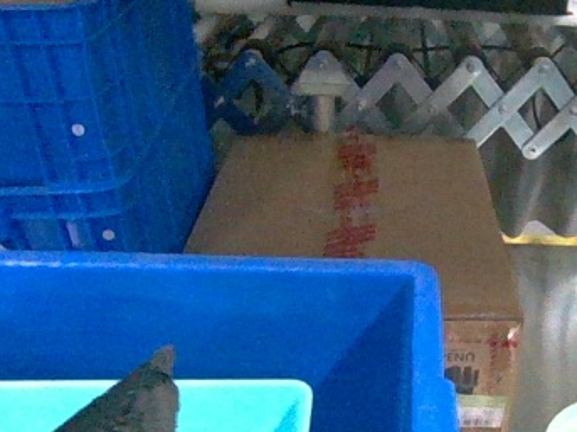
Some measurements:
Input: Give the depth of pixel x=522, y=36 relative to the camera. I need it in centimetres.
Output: Around 110.1 cm.
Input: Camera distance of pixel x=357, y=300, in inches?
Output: Around 18.1 in.
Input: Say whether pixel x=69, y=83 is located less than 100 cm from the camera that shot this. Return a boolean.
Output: True
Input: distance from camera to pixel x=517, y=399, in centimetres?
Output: Around 80.6 cm.
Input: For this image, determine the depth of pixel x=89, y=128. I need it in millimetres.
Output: Around 623 mm.
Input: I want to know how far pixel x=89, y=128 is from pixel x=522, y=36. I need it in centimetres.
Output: Around 77.5 cm.
